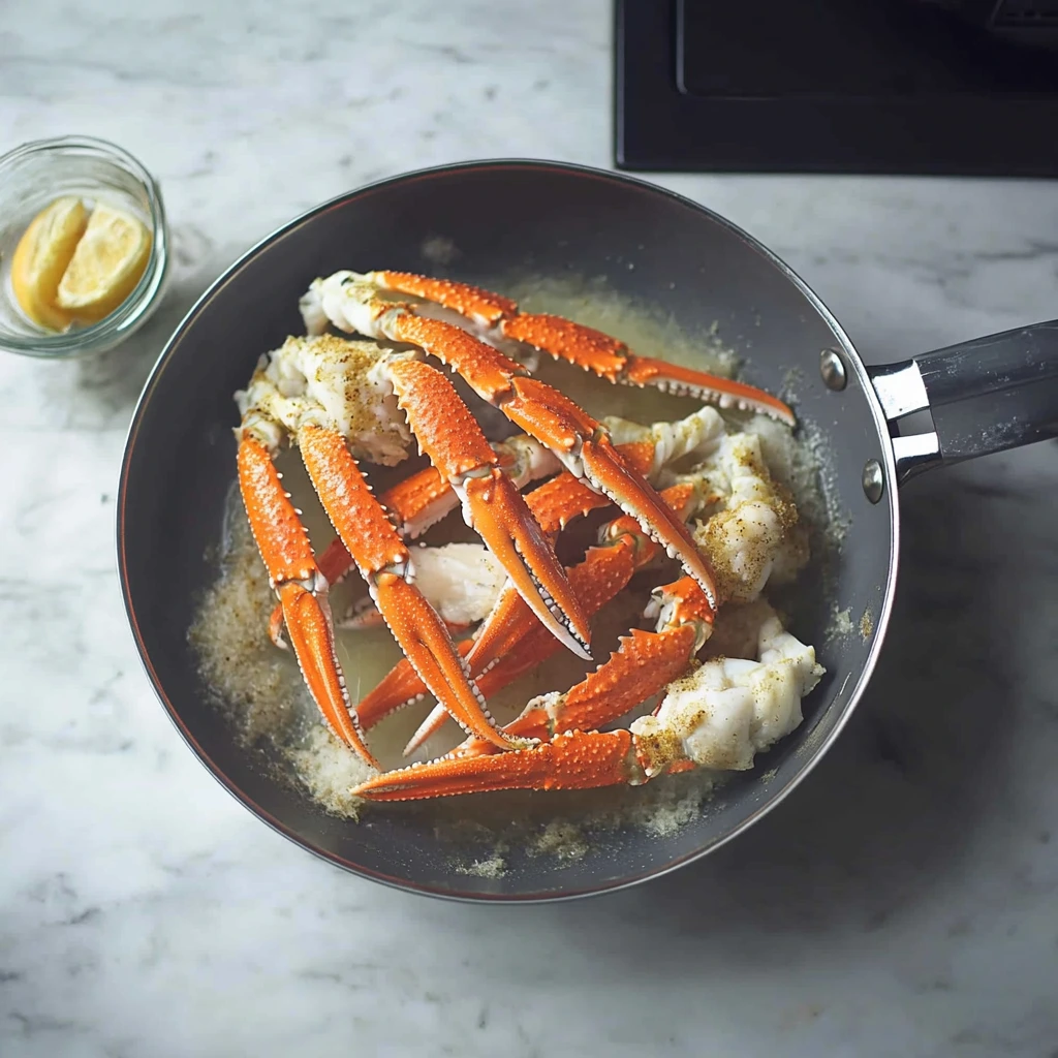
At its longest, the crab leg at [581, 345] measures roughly 17.8 centimetres.
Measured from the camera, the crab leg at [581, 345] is 63.9 centimetres away.
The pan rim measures 29.8 centimetres across.
